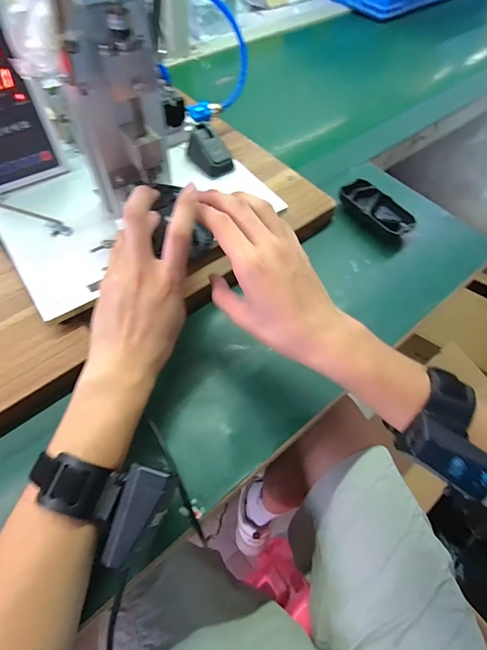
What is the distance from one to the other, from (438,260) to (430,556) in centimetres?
36.9

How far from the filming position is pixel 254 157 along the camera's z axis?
0.54 metres

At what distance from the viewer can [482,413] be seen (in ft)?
2.61

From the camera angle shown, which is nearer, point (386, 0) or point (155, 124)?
point (155, 124)

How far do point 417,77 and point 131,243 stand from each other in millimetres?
1395

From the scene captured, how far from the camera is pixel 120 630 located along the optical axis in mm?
386

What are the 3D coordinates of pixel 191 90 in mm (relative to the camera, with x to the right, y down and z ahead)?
(-120, -543, 856)

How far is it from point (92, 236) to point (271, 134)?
114.1 cm

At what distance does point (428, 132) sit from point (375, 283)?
39.5 centimetres

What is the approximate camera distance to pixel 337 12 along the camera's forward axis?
916 millimetres

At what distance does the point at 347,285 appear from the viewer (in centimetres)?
47.0

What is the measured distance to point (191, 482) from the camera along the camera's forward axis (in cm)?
33.9

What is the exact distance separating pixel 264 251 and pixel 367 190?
0.31m

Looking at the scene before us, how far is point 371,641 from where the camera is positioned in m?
0.40

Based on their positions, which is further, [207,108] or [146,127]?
[207,108]

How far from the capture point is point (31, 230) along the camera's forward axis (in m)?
0.41

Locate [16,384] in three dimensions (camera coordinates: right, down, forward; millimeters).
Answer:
(-214, 56, 348)

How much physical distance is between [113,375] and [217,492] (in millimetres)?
143

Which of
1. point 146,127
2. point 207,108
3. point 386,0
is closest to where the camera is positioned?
point 146,127

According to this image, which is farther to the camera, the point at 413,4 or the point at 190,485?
the point at 413,4

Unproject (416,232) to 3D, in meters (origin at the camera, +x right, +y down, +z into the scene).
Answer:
(0.235, -0.126, 0.504)

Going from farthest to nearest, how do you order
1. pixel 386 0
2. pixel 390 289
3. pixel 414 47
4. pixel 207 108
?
pixel 414 47, pixel 386 0, pixel 207 108, pixel 390 289

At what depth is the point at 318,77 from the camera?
121.7 cm
